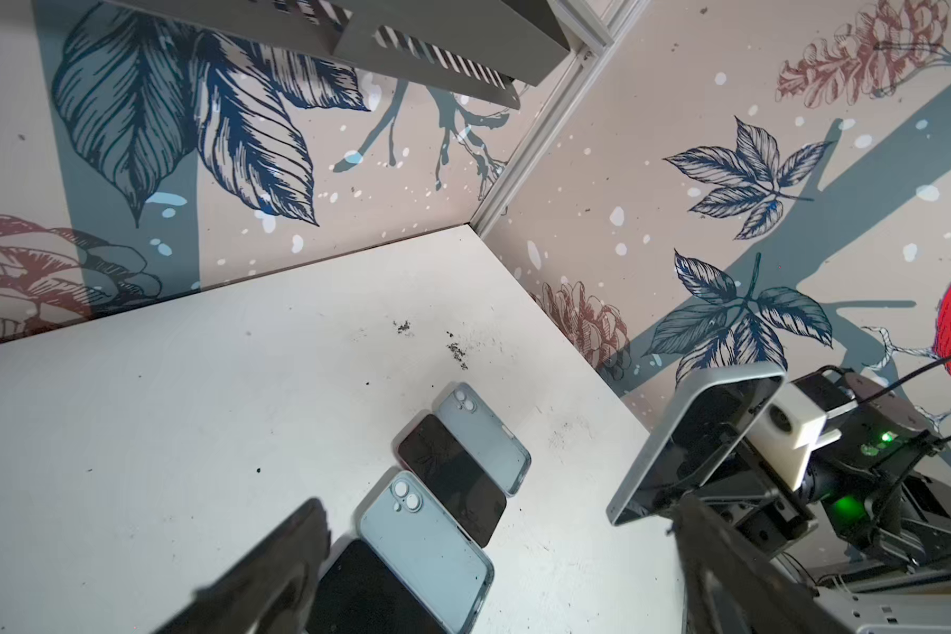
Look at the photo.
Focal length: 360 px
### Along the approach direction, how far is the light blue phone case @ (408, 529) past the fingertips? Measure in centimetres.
17.7 cm

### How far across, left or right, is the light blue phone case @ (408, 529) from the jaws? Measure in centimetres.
Left: 9.2 cm

